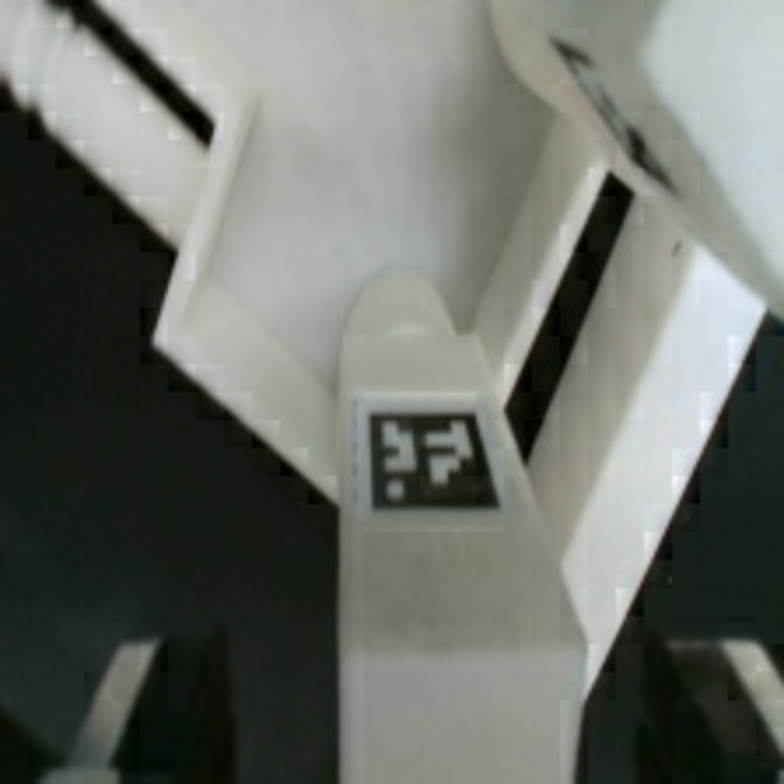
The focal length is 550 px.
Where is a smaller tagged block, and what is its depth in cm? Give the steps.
Location: (421, 460)
Edges: (372, 462), (488, 462)
Apparent span = 488 - 372 = 116 px
Actual span ≈ 1.9 cm
Distance from the camera = focal length * actual span / apparent span = 550 * 1.9 / 116 = 9.0 cm
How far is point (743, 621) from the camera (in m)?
0.184
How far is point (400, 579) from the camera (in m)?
0.072
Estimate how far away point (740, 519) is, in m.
0.174
